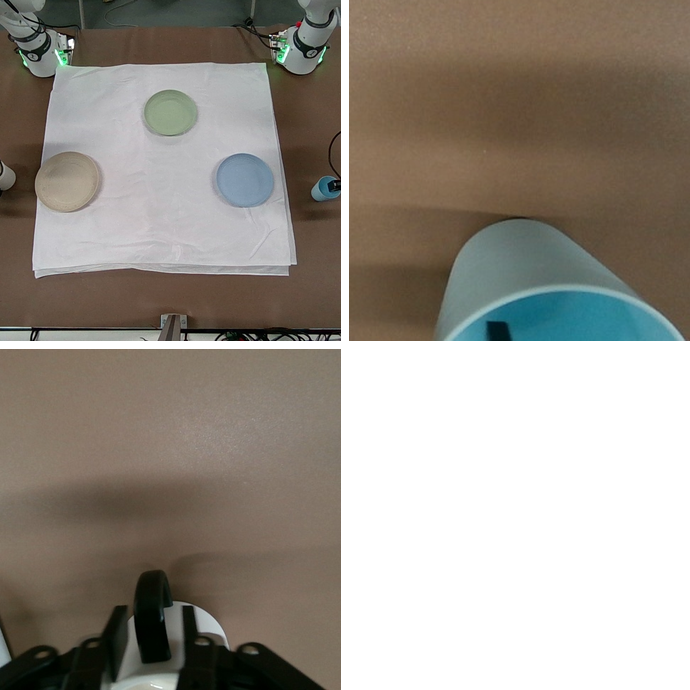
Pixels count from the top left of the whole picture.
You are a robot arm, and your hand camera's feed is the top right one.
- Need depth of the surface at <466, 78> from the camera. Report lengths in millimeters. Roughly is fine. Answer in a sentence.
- From the viewpoint of this photo, the surface at <466, 78> is 185 mm away.
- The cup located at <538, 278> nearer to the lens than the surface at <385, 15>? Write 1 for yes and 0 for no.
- 1
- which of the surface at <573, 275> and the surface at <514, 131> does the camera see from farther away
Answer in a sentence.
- Of the surface at <573, 275> and the surface at <514, 131>, the camera is farther from the surface at <514, 131>.
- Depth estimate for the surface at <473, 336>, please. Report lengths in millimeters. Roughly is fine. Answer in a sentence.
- The surface at <473, 336> lies at roughly 186 mm from the camera.
